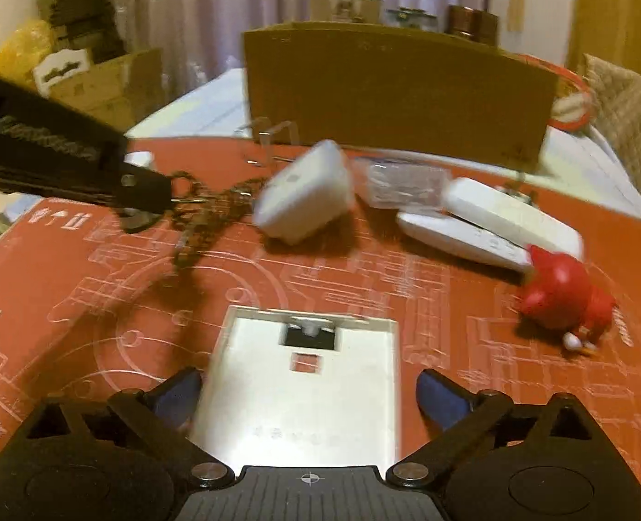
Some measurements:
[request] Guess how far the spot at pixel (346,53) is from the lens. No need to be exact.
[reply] Approximately 11 inches
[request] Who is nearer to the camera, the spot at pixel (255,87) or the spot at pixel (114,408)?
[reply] The spot at pixel (114,408)
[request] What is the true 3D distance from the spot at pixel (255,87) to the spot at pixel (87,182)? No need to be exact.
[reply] Approximately 12 inches
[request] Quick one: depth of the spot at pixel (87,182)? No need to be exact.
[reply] Approximately 3 inches
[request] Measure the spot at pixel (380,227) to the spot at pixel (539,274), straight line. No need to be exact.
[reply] Approximately 5 inches
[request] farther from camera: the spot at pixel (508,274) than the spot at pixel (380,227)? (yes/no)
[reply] No
